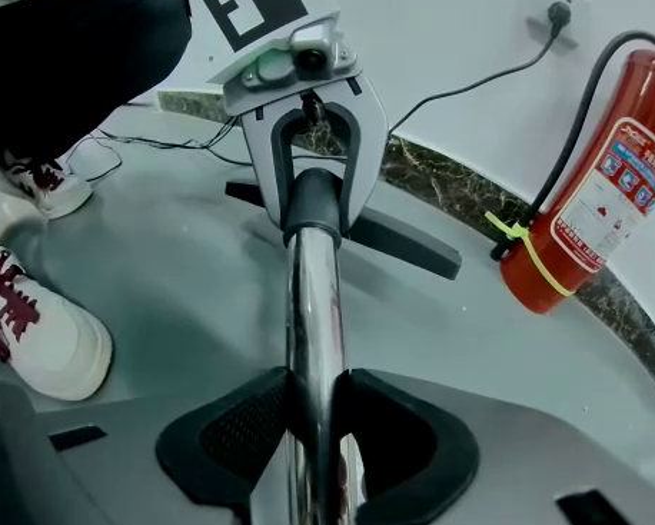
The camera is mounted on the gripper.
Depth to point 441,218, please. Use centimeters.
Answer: That's 40.4 centimeters.
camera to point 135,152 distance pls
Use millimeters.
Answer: Somewhere near 424 millimeters.
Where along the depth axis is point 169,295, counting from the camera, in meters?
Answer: Looks like 0.219 meters.
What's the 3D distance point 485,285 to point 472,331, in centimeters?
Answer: approx 10.0 centimeters
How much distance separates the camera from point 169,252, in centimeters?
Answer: I'd say 25.5 centimeters.
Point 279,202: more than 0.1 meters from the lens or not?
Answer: Yes
